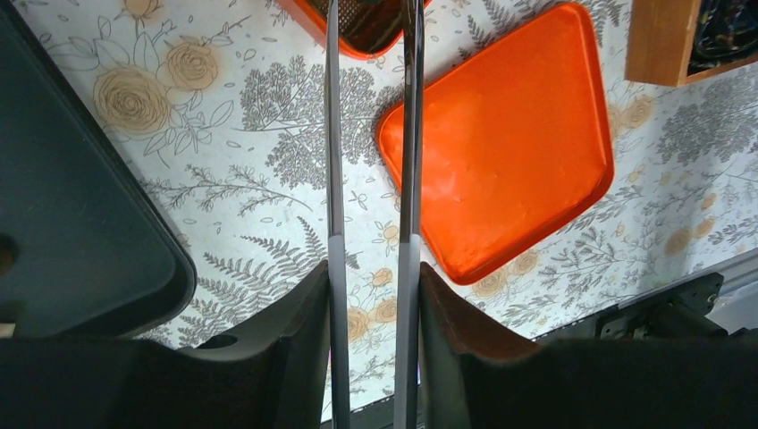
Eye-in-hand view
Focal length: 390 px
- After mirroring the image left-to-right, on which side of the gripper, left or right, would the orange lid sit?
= left
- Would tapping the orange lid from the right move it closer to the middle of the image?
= yes
